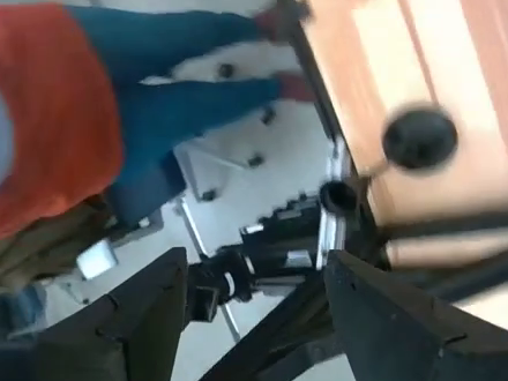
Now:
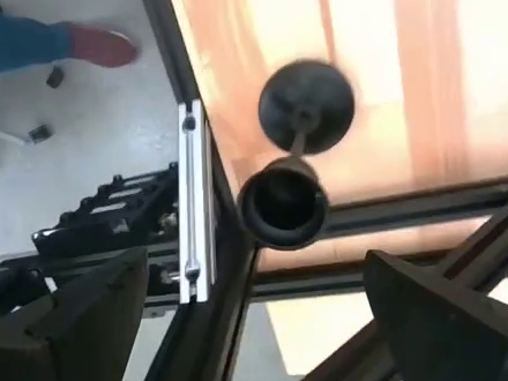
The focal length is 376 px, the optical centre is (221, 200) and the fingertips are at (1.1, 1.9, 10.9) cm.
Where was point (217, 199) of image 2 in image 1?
[360, 209]
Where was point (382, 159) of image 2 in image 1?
[489, 176]
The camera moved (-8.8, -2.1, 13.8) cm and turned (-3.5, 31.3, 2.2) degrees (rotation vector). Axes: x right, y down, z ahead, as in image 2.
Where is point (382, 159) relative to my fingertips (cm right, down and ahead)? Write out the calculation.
In image 1: (489, 176)
Lens distortion: small
Without the rotation = (489, 176) rotated by (3.5, -31.3, -2.2) degrees = (248, 154)
Parallax in x = 248 - 382 = -134 px
Pixels from centre = 248 - 221 = 27 px
Depth = (focal length * move right - pixels from centre * move ahead) / parallax = (376 * (-8.8) - 27 * 13.8) / (-134) = (-3308.8 - 372.6) / (-134) = -3681.4 / (-134) = 27.5 cm
Right of the camera = (x - centre x) * depth / focal length = (382 - 221) * 27.5 / 376 = 11.8 cm
Down from the camera = (y - centre y) * depth / focal length = (159 - 200) * 27.5 / 376 = -3.0 cm
Offset = (right, down, depth) - fingertips = (11.8, -3.0, 27.5) - (1.1, 1.9, 10.9) = (10.7, -4.9, 16.6) cm
Between the fingers? no
